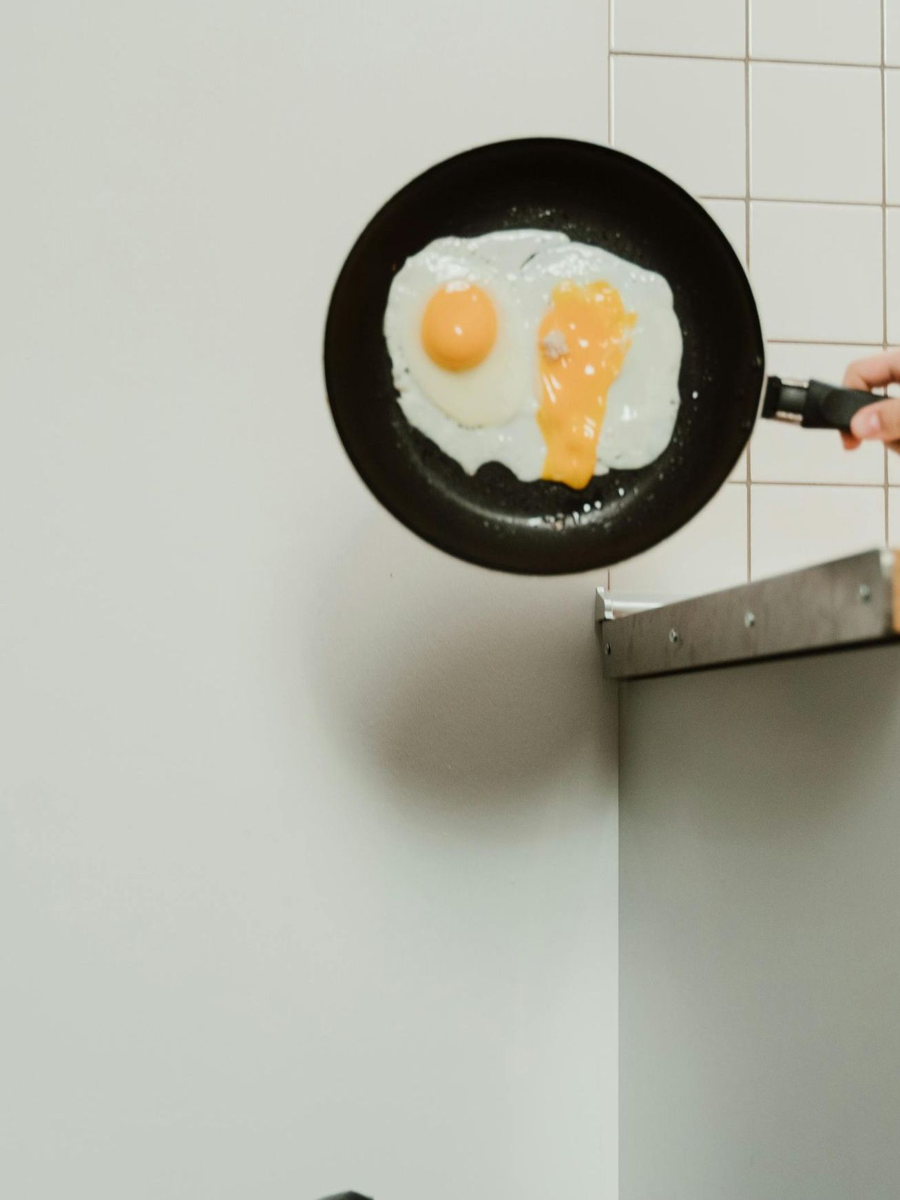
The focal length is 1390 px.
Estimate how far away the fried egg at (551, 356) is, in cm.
105.3
